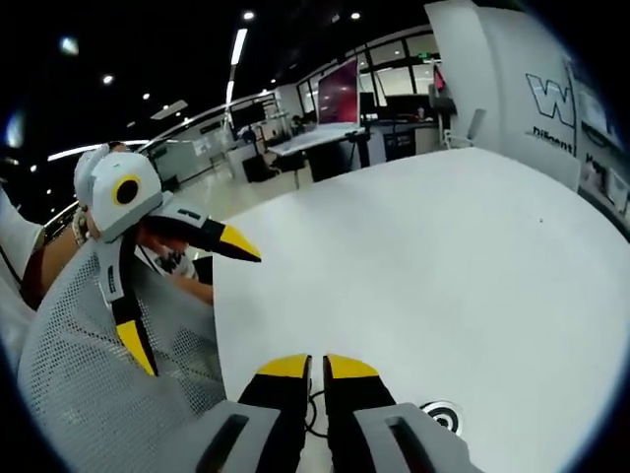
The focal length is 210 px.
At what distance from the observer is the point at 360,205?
39.4cm

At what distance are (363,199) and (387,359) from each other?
326 millimetres

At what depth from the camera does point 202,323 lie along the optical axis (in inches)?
8.98

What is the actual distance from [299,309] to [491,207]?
0.412m

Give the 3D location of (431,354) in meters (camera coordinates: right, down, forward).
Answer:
(0.104, 0.094, 0.152)

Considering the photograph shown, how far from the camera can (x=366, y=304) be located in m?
0.216

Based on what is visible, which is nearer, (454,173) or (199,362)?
(199,362)

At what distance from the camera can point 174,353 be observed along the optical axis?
0.166 m

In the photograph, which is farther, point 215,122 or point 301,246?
point 215,122

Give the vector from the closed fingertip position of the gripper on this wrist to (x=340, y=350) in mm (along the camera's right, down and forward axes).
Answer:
(17, 32, 54)

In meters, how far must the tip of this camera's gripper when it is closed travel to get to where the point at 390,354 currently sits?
0.080

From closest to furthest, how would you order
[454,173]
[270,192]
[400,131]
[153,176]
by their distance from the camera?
[153,176] → [454,173] → [400,131] → [270,192]

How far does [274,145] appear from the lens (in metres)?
0.730

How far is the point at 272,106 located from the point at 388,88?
3.088m

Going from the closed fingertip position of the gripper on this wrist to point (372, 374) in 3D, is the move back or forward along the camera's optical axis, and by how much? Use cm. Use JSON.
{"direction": "back", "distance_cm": 4.3}

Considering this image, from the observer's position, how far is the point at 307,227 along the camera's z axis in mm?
367

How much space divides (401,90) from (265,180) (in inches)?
113.82

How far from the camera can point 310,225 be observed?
372 millimetres

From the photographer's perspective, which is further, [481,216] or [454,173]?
[454,173]

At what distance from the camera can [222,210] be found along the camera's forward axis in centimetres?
266.0

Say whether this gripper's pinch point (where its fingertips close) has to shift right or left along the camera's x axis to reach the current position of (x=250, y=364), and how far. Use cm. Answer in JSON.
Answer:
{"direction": "left", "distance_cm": 7.2}

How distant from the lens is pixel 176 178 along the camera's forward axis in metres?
4.277

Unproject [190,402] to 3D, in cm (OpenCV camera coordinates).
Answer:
(-13.0, 15.5, 14.1)

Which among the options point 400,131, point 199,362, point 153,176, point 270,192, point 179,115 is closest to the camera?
point 153,176

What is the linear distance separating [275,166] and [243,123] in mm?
1037

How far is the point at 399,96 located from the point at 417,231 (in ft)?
10.852

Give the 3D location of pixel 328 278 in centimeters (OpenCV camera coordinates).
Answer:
(1.3, 3.4, 25.8)
